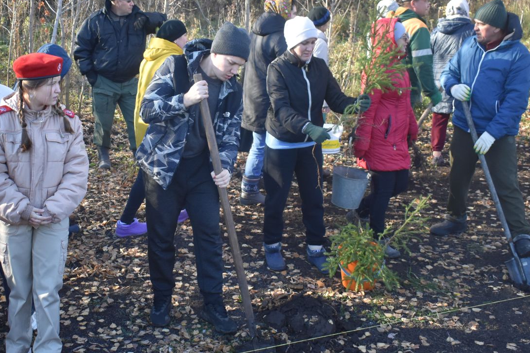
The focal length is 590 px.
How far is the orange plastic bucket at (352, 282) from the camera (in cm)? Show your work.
Endpoints: (341, 282), (374, 282)
Actual size ≈ 24.2 cm
Size in pixels = 374 − 341 = 33 px
Distance = focal length × actual size ÷ size in pixels = 590 × 24.2 ÷ 33 = 432.7 cm
